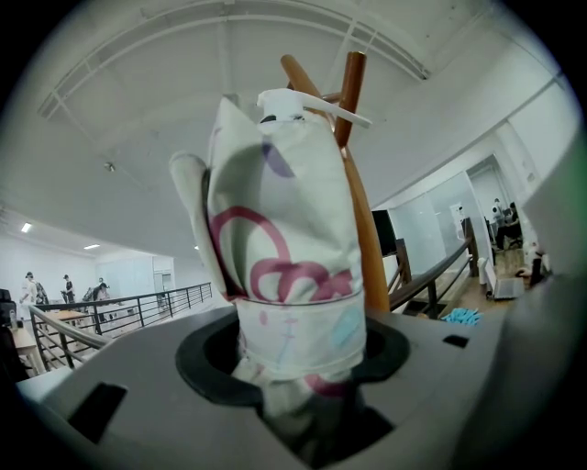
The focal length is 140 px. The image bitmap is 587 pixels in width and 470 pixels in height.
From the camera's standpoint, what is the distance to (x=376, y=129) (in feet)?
7.74

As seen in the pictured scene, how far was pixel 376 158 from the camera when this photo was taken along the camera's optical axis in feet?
8.60

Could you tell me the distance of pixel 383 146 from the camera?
7.765 ft

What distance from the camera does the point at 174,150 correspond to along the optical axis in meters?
1.86

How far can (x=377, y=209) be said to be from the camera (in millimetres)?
4073

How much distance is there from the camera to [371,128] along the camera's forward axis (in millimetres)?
2426

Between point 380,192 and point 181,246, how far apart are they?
6613 mm

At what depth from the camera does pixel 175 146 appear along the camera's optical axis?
71.39 inches

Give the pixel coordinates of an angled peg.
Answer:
(303,83)

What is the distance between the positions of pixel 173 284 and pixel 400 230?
8.53m

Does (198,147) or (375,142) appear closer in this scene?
(198,147)

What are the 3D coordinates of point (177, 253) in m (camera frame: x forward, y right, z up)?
(4.546, -4.625, -0.761)

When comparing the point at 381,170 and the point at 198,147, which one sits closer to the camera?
the point at 198,147

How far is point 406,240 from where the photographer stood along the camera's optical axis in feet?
13.05

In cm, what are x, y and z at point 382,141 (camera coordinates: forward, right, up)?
(236.3, 190.7, 201.1)

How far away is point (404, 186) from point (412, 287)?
2.52 m

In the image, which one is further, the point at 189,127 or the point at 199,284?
the point at 199,284

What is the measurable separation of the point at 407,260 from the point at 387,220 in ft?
6.34
